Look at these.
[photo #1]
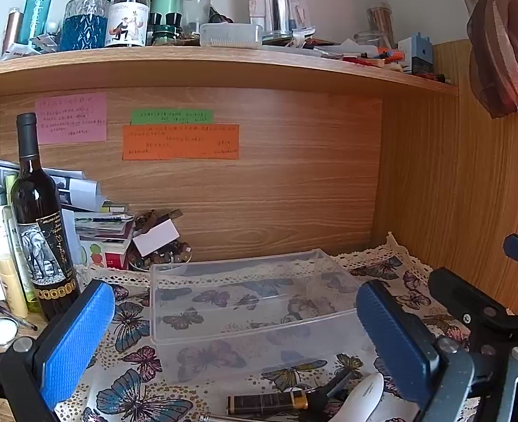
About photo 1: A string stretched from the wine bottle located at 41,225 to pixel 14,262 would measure 11.0 cm.
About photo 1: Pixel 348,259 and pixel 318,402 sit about 34.3 cm from each other.
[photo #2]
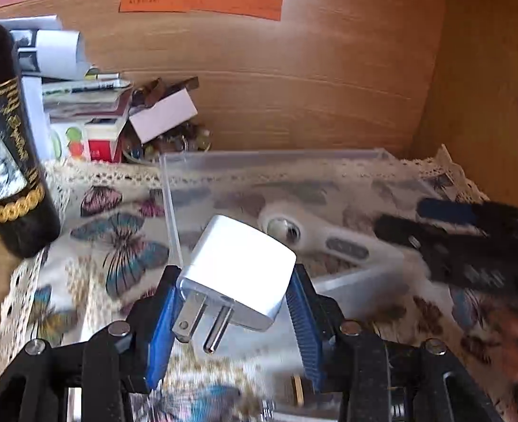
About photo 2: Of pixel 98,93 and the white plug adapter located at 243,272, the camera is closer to the white plug adapter located at 243,272.
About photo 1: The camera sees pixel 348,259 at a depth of 55.0 cm.
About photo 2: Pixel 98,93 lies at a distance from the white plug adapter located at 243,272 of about 23.4 cm.
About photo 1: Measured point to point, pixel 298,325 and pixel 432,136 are 39.9 cm apart.
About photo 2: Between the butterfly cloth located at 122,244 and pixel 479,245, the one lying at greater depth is the butterfly cloth located at 122,244.
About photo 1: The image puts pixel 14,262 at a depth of 30.8 cm.
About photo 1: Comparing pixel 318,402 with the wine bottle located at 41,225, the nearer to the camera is pixel 318,402.
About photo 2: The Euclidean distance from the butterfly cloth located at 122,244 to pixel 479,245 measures 26.6 cm.
